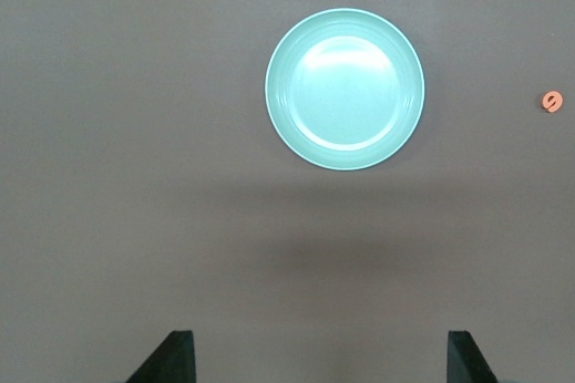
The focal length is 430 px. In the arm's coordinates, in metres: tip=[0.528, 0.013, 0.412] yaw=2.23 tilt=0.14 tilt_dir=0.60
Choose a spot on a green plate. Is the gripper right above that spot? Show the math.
Green plate: at (344, 89)
Going straight down, the gripper lands at: (343, 155)
Offset right in the image ≈ 0.002 m
Offset up in the image ≈ 0.084 m
Image right, in the arm's axes = (cos(yaw), sin(yaw)) = (cos(2.23), sin(2.23)) = (-0.612, 0.790)
Image up, in the arm's axes = (-sin(yaw), cos(yaw)) = (-0.790, -0.612)
Move = offset right × image right + offset up × image up = 0.002 × (-0.612, 0.790) + 0.084 × (-0.790, -0.612) = (-0.068, -0.050) m
Target = tip + move = (0.528, 0.013) + (-0.068, -0.050) = (0.460, -0.037) m
Distance to move = √((-0.068)² + (-0.050)²) = 0.084 m
Lined up (within 0.02 m)? 0.084 ≥ 0.02, so no
